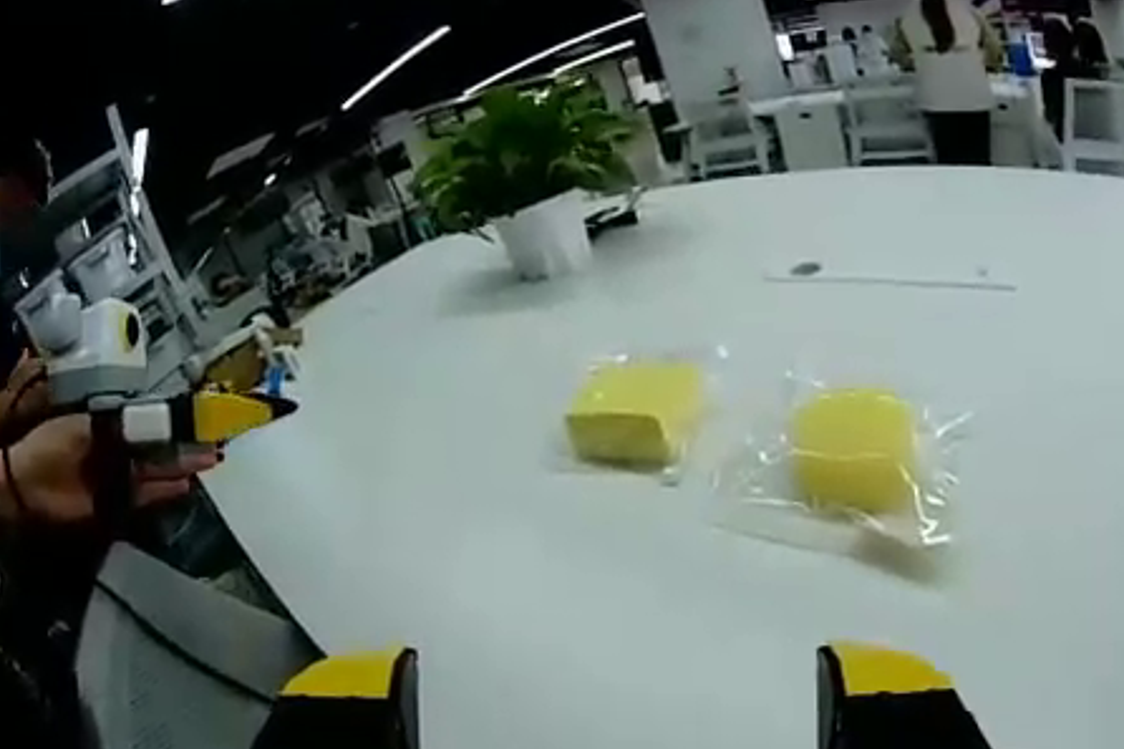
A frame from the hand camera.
Once the picture is rotated 180 degrees, which would have the larger top-origin y pixel value, the potted plant at (520, 165) or the yellow silicone block at (638, 409)?
Answer:
the potted plant
Would the lens need a shorter focus distance for the potted plant at (520, 165) than for the yellow silicone block at (638, 409)?
Answer:
no
